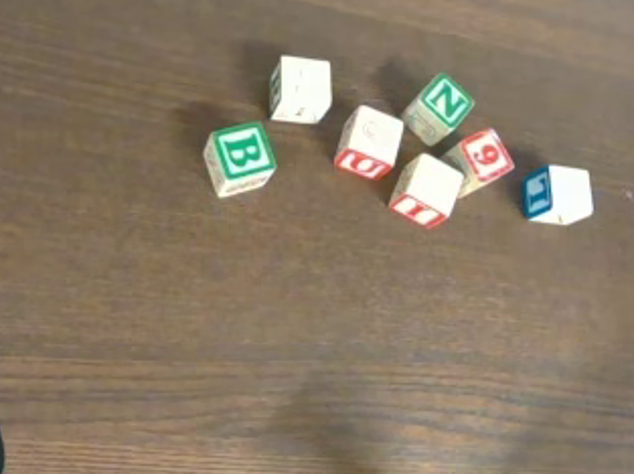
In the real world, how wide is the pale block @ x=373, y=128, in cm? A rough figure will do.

3cm, roughly.

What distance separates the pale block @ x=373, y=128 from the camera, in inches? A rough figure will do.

Somewhere near 16in.

